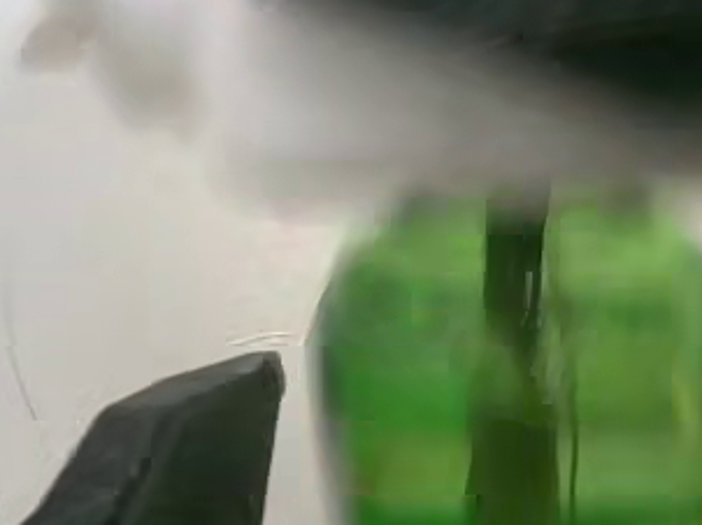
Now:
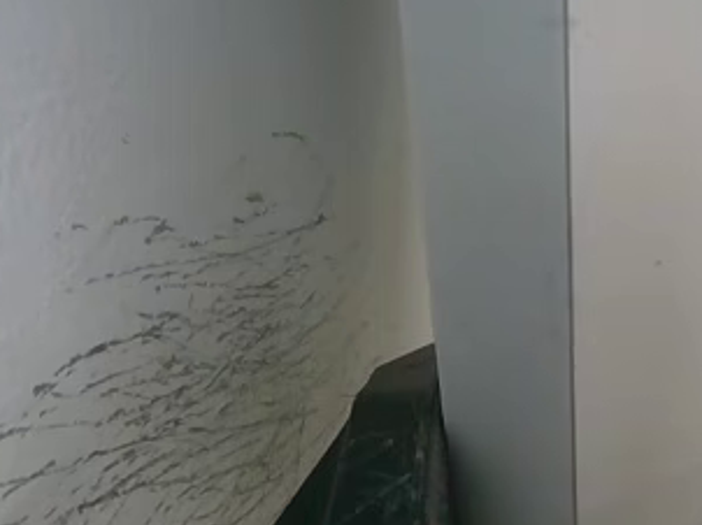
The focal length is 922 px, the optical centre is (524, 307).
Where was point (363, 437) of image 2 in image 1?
on the gripper
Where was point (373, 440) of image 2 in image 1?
on the gripper
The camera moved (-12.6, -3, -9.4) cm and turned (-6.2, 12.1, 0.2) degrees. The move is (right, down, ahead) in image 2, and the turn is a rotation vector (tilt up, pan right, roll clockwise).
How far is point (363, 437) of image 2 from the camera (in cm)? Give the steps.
In image 1: it moves with the camera, so can't triangulate
Depth by eye ≈ 7.5 cm
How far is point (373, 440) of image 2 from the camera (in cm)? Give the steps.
In image 1: it moves with the camera, so can't triangulate
Depth by eye ≈ 7.5 cm
